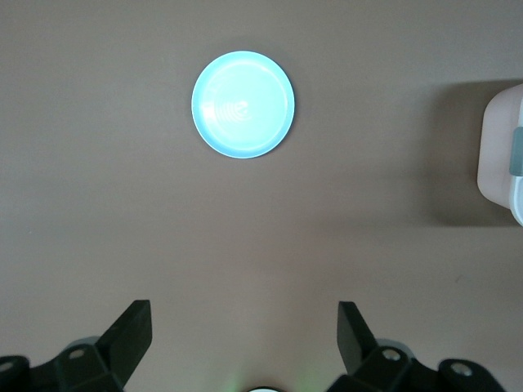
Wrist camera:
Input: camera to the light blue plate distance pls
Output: 573 mm.
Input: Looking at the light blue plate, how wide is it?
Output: 183 mm.
